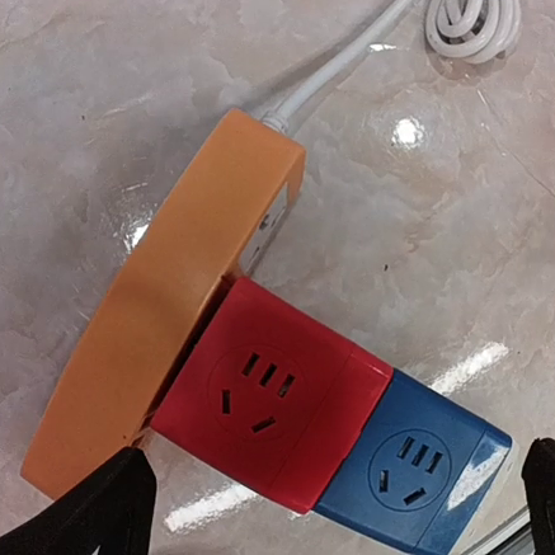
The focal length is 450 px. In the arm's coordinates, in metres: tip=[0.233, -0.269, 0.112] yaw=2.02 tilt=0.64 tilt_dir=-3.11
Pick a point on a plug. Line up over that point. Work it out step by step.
Plug: pixel (272, 399)
Spot straight below the gripper: (300, 430)
Offset right in the picture: about -0.008 m
Offset up in the picture: about 0.011 m
Picture right, in the arm's axes = (cos(yaw), sin(yaw)) = (cos(2.02), sin(2.02)) = (-0.434, 0.901)
Picture up, in the arm's axes = (-sin(yaw), cos(yaw)) = (-0.901, -0.434)
Move = offset right * picture right + offset up * picture up = -0.008 * (-0.434, 0.901) + 0.011 * (-0.901, -0.434) = (-0.006, -0.012) m
New position = tip + move = (0.233, -0.269) + (-0.006, -0.012) = (0.227, -0.281) m
Distance to move = sqrt((-0.006)^2 + (-0.012)^2) = 0.013 m
Lined up already (within 0.02 m)? 0.013 < 0.02, so yes
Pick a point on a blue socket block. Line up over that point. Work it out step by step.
Blue socket block: pixel (410, 485)
Spot straight below the gripper: (300, 430)
Offset right in the picture: about 0.040 m
Offset up in the picture: about -0.026 m
Picture right, in the arm's axes = (cos(yaw), sin(yaw)) = (cos(2.02), sin(2.02)) = (-0.434, 0.901)
Picture up, in the arm's axes = (-sin(yaw), cos(yaw)) = (-0.901, -0.434)
Move = offset right * picture right + offset up * picture up = 0.040 * (-0.434, 0.901) + (-0.026) * (-0.901, -0.434) = (0.006, 0.047) m
New position = tip + move = (0.233, -0.269) + (0.006, 0.047) = (0.239, -0.222) m
Distance to move = sqrt(0.006^2 + 0.047^2) = 0.047 m
Lined up already (within 0.02 m)? 0.047 >= 0.02, so no
